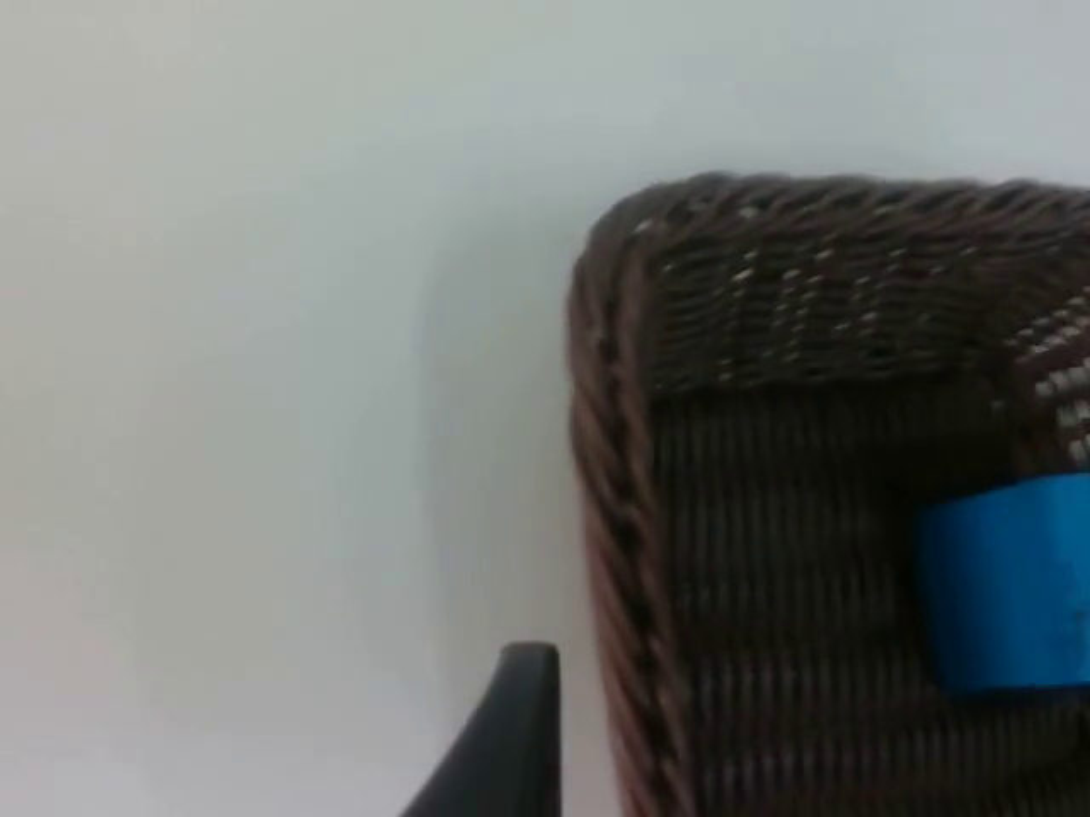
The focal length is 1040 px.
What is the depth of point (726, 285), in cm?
26.3
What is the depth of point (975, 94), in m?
0.365
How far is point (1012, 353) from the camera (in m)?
0.325
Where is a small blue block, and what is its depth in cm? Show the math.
Location: (1000, 554)
Opposite edges: (1001, 488), (1013, 689)
Span in pixels = √((1013 - 1001)² + (689 - 488)²) = 201 px
True span ≈ 5.1 cm
Distance from the camera = focal length × true span / span in pixels = 1040 × 5.1 / 201 = 26.4 cm
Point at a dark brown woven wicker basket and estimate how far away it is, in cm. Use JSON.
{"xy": [820, 358], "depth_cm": 30.1}
